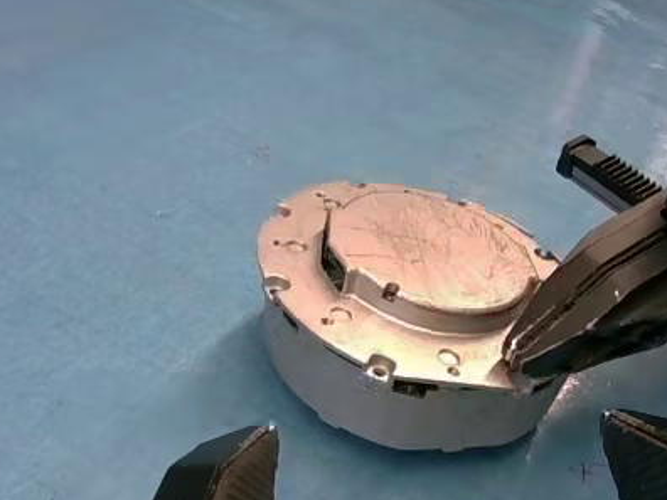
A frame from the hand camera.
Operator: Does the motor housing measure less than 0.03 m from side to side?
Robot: nope
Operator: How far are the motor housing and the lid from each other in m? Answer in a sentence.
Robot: The estimated distance from the lid to the motor housing is 0.041 m.
